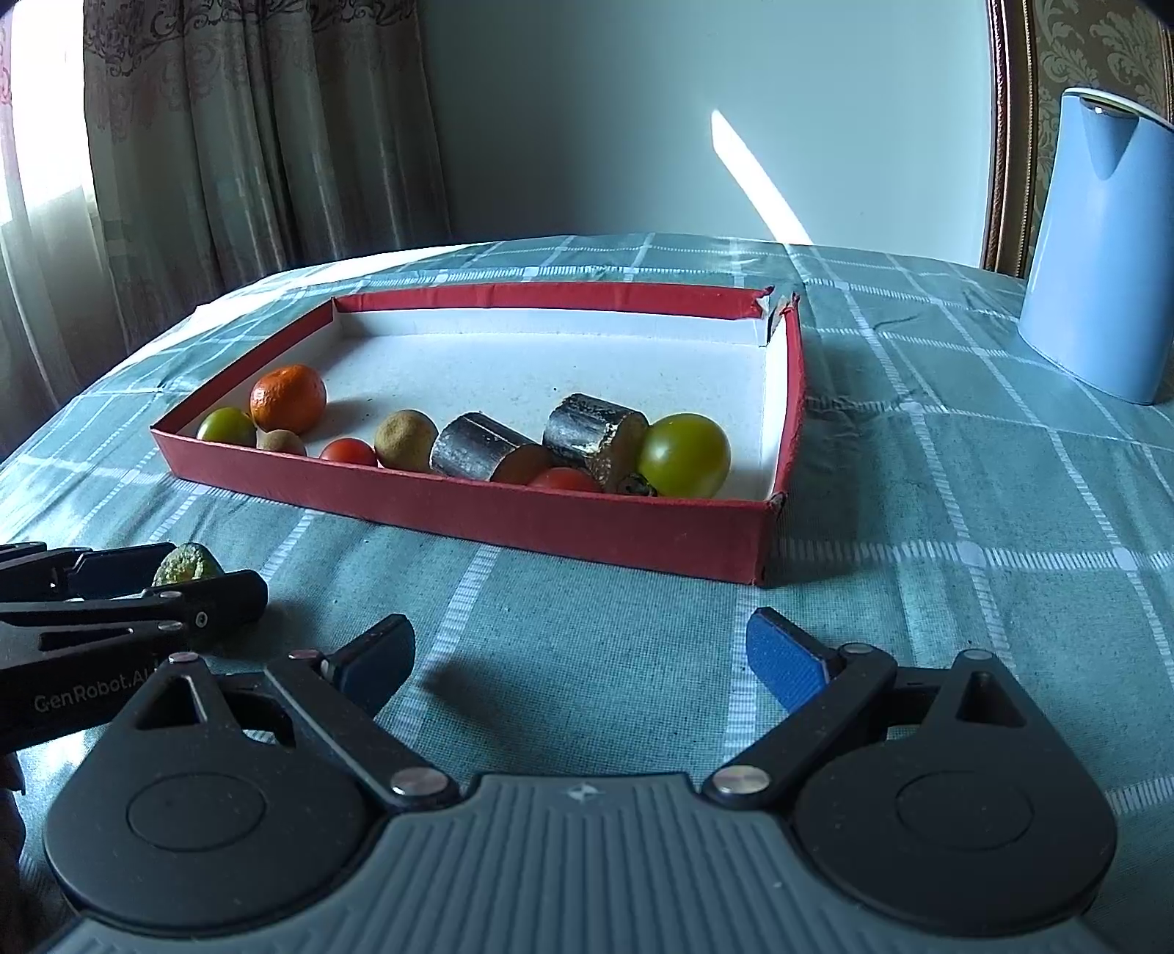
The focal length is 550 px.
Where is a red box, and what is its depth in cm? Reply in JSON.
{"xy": [446, 352], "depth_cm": 33.3}
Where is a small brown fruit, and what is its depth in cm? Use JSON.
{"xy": [405, 439], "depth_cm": 21.8}
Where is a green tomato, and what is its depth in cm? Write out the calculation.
Pixel: (687, 448)
Opposite edges: (640, 455), (730, 455)
Size in the image = 730 - 640 = 90 px
Actual size ≈ 3.2 cm
Distance from the camera = focal length × actual size / size in the image = 550 × 3.2 / 90 = 19.6 cm
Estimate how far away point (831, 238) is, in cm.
88.8
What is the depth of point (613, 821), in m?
0.05
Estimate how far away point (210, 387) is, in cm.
27.7
